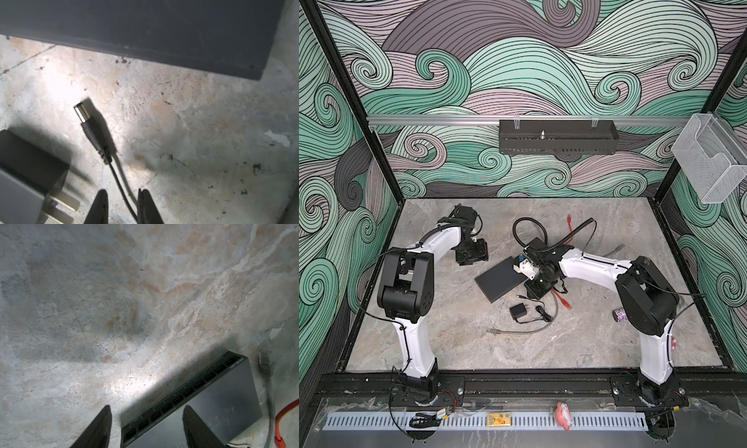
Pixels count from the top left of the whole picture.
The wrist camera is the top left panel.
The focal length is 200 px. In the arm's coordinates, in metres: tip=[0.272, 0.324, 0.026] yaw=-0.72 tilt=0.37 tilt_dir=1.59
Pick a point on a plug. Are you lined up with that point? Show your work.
Plug: pixel (85, 116)
Spot straight below the gripper: (119, 200)
Offset right in the image ≈ -0.023 m
Offset up in the image ≈ 0.033 m
Image right, in the arm's axes = (cos(yaw), sin(yaw)) = (cos(-0.72), sin(-0.72)) = (0.752, -0.659)
Image up, in the arm's axes = (-sin(yaw), cos(yaw)) = (0.659, 0.752)
Move = offset right × image right + offset up × image up = -0.023 × (0.752, -0.659) + 0.033 × (0.659, 0.752) = (0.004, 0.040) m
Target = tip + move = (0.272, 0.324) + (0.004, 0.040) = (0.276, 0.364) m
Length of the move = √(0.004² + 0.040²) = 0.040 m
Lined up (within 0.02 m)? 0.040 ≥ 0.02, so no
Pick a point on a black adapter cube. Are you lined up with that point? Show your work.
Black adapter cube: pixel (15, 176)
Spot straight below the gripper: (119, 200)
Offset right in the image ≈ -0.056 m
Offset up in the image ≈ 0.006 m
Image right, in the arm's axes = (cos(yaw), sin(yaw)) = (cos(-0.72), sin(-0.72)) = (0.752, -0.659)
Image up, in the arm's axes = (-sin(yaw), cos(yaw)) = (0.659, 0.752)
Move = offset right × image right + offset up × image up = -0.056 × (0.752, -0.659) + 0.006 × (0.659, 0.752) = (-0.038, 0.041) m
Target = tip + move = (0.272, 0.324) + (-0.038, 0.041) = (0.234, 0.365) m
Length of the move = √((-0.038)² + 0.041²) = 0.056 m
Lined up (within 0.02 m)? 0.056 ≥ 0.02, so no
